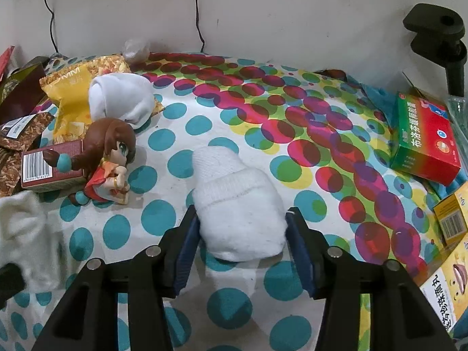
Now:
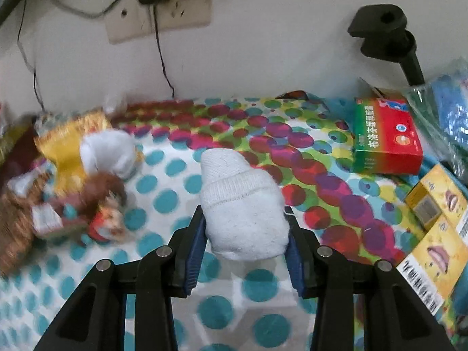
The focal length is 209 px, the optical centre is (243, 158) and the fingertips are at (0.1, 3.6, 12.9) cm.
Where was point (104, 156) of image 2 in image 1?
[117, 100]
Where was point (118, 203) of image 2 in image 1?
[125, 158]
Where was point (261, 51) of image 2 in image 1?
[308, 20]
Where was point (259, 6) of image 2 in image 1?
out of view
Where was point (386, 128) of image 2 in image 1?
[428, 130]
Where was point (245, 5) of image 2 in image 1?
out of view
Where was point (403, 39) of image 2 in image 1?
[456, 46]
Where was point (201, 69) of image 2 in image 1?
[239, 26]
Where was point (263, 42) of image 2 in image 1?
[312, 10]
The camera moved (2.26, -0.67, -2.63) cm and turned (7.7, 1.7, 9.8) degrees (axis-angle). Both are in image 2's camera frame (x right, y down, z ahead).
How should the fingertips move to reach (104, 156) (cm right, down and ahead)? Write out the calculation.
Same point in image 1: (117, 100)
Lens distortion: too large to triangulate
Depth by eye ≈ 16.8 cm
Right of the camera ≈ -13.3 cm
Down from the camera ≈ -0.3 cm
From the fingertips = (right, down, depth) - fingertips = (-13.3, -0.3, 16.8) - (0.1, 3.6, 12.9) = (-13.4, -3.9, 3.9) cm
Between the fingers? no
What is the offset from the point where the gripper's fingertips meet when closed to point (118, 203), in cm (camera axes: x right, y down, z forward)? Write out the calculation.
Same point in image 1: (125, 158)
Lens distortion: too large to triangulate
Depth by eye ≈ 15.1 cm
Right of the camera ≈ -10.5 cm
Down from the camera ≈ 3.8 cm
From the fingertips = (right, down, depth) - fingertips = (-10.5, 3.8, 15.1) - (0.1, 3.6, 12.9) = (-10.6, 0.2, 2.2) cm
Between the fingers? no
